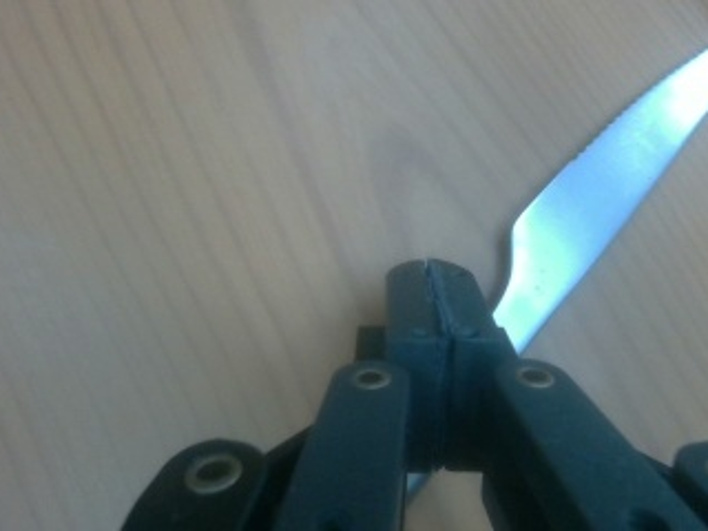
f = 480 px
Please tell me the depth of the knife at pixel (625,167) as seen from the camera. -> Approx. 12.5 cm
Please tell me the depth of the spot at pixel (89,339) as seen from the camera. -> Approx. 11.2 cm
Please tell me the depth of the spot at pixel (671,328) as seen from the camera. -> Approx. 12.1 cm
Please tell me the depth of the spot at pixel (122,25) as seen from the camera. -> Approx. 12.2 cm
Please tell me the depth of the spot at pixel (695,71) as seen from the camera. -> Approx. 13.0 cm
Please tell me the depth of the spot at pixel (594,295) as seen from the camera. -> Approx. 12.1 cm
